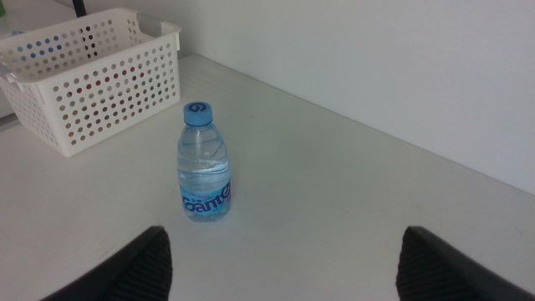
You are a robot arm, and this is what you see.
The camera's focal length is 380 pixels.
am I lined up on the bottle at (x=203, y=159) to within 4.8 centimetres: no
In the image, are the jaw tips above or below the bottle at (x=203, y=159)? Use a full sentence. In the image, the jaw tips are below the bottle at (x=203, y=159).
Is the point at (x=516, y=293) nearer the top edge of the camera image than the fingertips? No.
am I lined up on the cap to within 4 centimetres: no
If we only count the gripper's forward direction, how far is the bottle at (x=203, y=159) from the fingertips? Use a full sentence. The forward distance from the fingertips along the gripper's pointing direction to the bottle at (x=203, y=159) is 30.1 centimetres.
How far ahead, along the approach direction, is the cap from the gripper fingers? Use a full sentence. Counting only the direction the gripper points, the cap is ahead of the jaw tips by 30.6 centimetres.
